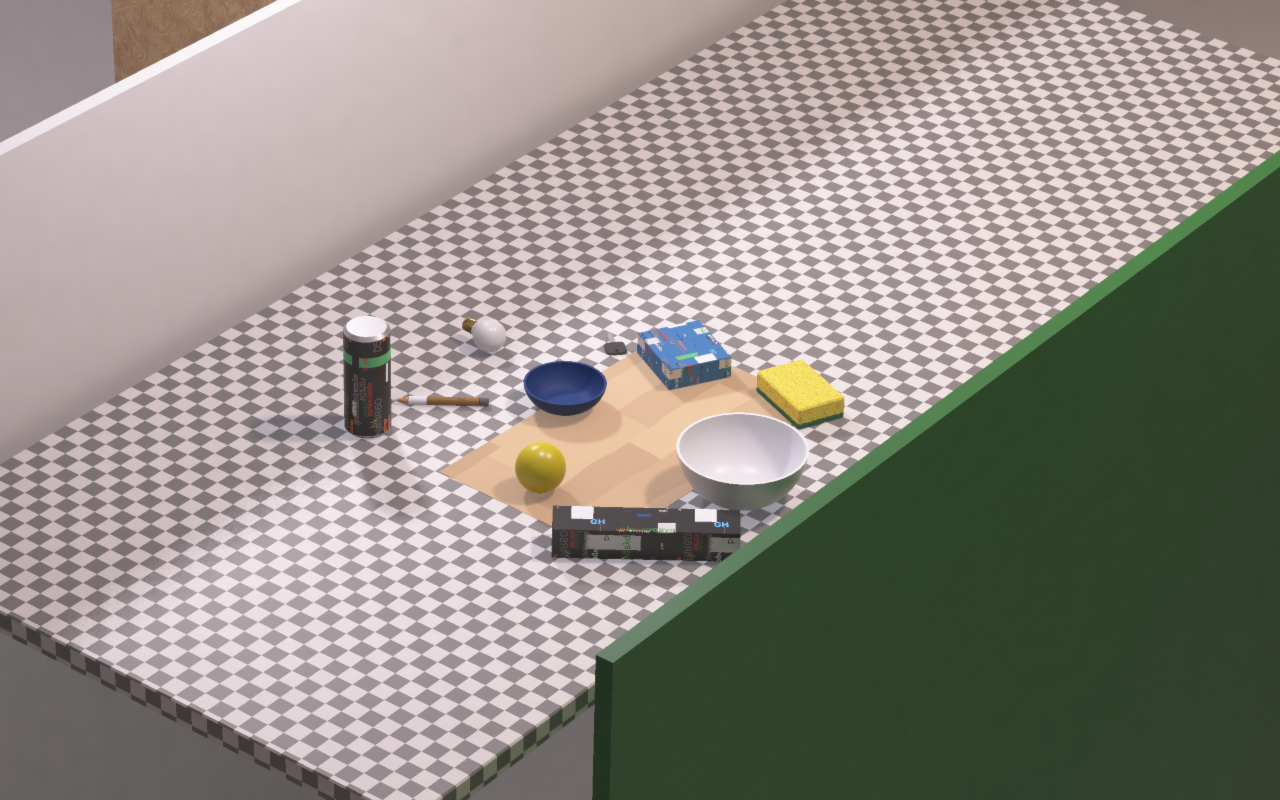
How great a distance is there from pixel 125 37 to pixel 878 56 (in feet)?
4.340

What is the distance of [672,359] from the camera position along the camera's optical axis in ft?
15.273

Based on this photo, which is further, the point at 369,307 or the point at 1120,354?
the point at 369,307

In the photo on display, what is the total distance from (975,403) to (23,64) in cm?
357.3

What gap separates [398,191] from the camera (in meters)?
4.969

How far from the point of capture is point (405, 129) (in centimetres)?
493.5

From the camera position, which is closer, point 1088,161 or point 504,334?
point 504,334

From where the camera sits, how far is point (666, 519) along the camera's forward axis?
4.359 metres

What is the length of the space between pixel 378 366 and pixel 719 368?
16.46 inches

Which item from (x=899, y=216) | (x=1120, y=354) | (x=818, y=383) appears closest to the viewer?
(x=1120, y=354)

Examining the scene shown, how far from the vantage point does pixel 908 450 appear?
3998mm

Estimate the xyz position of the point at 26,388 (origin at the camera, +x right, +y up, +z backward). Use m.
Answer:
(-0.687, 0.013, -4.517)

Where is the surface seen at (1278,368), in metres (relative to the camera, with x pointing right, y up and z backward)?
(0.743, 0.037, -4.694)

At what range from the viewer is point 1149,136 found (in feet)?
17.083

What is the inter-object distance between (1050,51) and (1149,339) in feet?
3.631

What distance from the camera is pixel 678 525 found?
435.0 cm

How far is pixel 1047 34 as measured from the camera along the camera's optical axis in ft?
17.869
